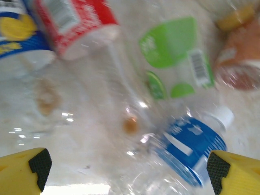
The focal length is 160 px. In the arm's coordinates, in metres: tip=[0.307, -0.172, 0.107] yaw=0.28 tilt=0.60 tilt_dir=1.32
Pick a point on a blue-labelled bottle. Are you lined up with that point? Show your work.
Blue-labelled bottle: at (191, 150)
Going straight down, the gripper lands at: (102, 133)
Error right in the picture: about 0.073 m
Error up in the picture: about -0.012 m
Picture right, in the arm's axes = (cos(yaw), sin(yaw)) = (cos(0.28), sin(0.28)) = (0.961, 0.276)
Picture up, in the arm's axes = (-sin(yaw), cos(yaw)) = (-0.276, 0.961)
Move = error right * picture right + error up * picture up = 0.073 * (0.961, 0.276) + (-0.012) * (-0.276, 0.961) = (0.073, 0.009) m
Target = tip + move = (0.307, -0.172) + (0.073, 0.009) = (0.380, -0.163) m
Length of the move = sqrt(0.073^2 + 0.009^2) = 0.074 m
Lined up (within 0.02 m)? 0.074 >= 0.02, so no
